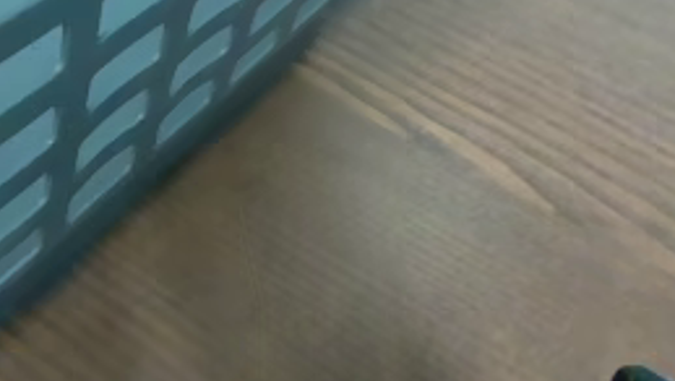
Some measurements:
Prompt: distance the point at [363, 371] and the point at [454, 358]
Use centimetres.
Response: Estimated: 3 centimetres.

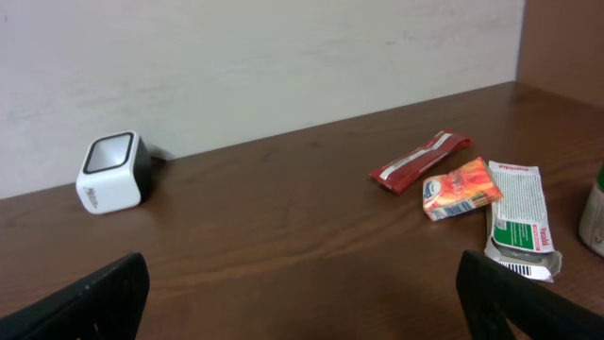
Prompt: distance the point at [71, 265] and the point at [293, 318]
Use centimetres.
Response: Estimated: 32 centimetres.

